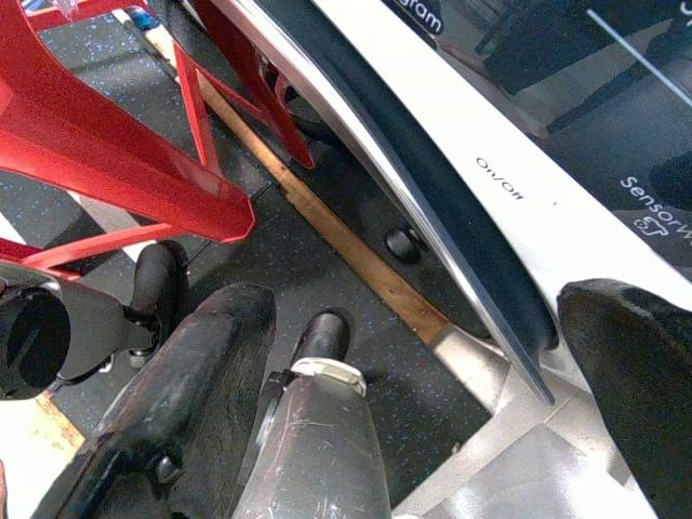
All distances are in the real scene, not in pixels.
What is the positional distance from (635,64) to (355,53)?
82mm

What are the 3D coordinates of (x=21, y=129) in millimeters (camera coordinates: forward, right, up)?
(275, -205, 80)

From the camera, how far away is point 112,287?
27.02 inches

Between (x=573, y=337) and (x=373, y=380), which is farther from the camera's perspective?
(x=373, y=380)

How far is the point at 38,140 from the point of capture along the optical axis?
0.953 ft

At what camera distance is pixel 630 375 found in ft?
0.251

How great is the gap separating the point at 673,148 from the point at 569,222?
1.36 inches

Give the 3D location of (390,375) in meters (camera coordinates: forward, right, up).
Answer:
(0.654, 0.067, -0.178)

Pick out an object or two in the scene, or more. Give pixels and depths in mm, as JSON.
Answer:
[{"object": "floor", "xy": [270, 270], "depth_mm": 666}]

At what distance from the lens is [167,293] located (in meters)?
0.646

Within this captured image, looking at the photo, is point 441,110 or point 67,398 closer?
point 441,110

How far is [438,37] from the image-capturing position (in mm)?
100

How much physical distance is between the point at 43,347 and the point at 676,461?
0.402 m

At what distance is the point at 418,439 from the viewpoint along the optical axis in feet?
2.155

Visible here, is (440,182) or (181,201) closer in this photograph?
(440,182)

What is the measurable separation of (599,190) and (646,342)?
0.041 meters

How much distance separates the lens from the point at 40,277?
0.357 meters

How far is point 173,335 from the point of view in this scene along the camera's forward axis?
0.071 metres
